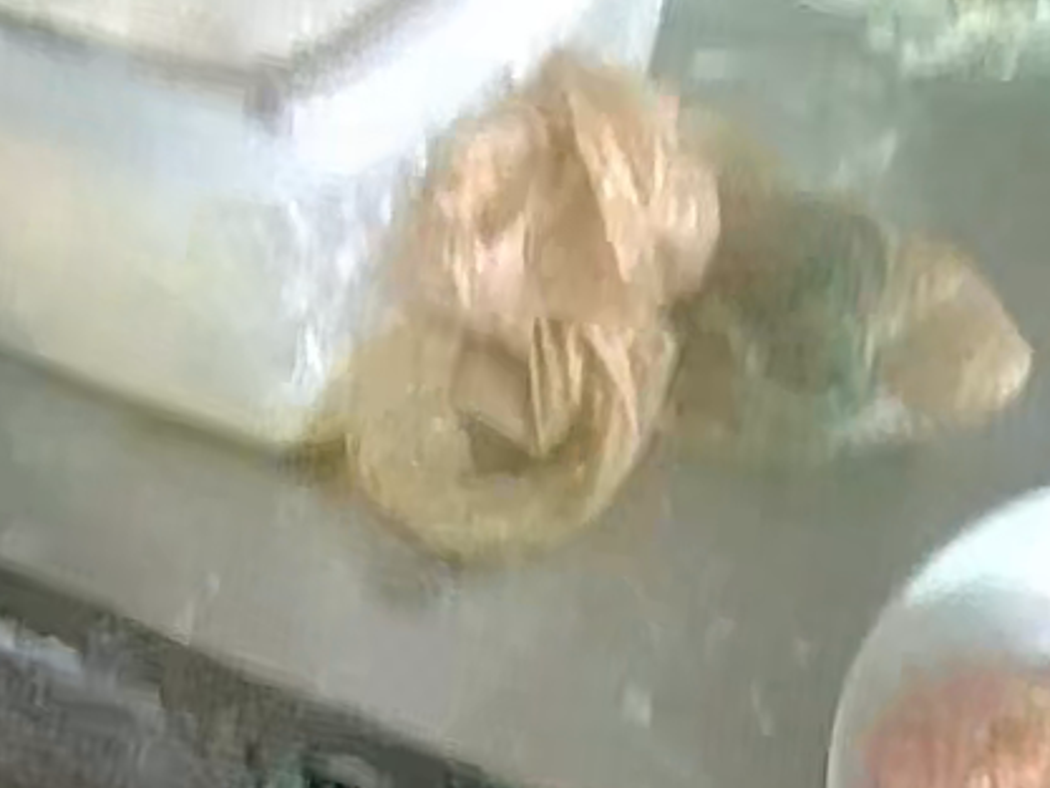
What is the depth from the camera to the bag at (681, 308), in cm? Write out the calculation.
Edge pixels: (341, 377), (1030, 373)
Actual size across the line of sight ≈ 18.3 cm
Apparent size = √((1030 − 341)² + (377 − 373)²) = 689 px
Focal length ≈ 1550 px
Depth = focal length × actual size ÷ apparent size = 1550 × 18.3 ÷ 689 = 41.2 cm
